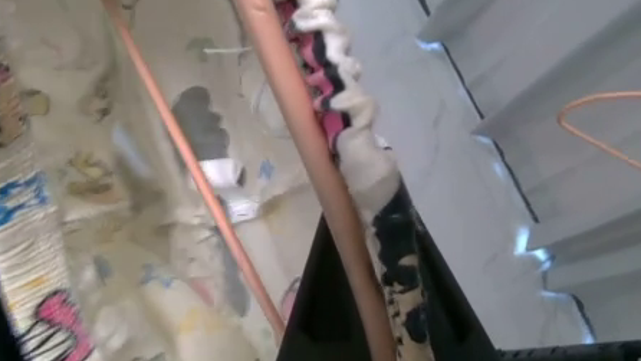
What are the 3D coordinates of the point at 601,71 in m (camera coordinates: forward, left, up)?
(1.239, -0.747, 0.290)

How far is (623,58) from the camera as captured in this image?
118.2cm

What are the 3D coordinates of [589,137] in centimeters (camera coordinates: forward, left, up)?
(132.3, -77.0, 12.3)

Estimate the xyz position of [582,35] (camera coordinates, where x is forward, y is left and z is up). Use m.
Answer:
(1.259, -0.705, 0.390)

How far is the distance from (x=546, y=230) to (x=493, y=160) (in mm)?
291

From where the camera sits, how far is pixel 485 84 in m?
1.58

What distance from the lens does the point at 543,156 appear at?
4.826 feet

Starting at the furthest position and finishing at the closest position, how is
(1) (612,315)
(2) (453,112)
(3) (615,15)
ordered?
(2) (453,112) → (1) (612,315) → (3) (615,15)

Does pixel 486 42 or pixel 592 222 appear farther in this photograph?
pixel 486 42

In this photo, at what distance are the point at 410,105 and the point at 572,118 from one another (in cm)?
48.5

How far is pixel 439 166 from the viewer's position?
1.49m

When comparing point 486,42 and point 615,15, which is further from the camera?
point 486,42

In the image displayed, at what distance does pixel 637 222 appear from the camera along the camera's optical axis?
119.2 centimetres

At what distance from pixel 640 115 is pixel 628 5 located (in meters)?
0.27

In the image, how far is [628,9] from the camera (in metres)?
1.12

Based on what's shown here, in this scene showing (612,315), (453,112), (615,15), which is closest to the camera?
(615,15)

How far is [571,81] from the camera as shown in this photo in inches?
51.56

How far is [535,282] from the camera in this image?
56.73 inches

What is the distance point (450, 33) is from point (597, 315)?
3.393ft

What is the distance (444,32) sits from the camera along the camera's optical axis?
1621 mm

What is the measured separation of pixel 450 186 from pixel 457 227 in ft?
0.45

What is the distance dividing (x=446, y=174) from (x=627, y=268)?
56.3 centimetres

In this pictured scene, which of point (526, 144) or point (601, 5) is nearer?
point (601, 5)
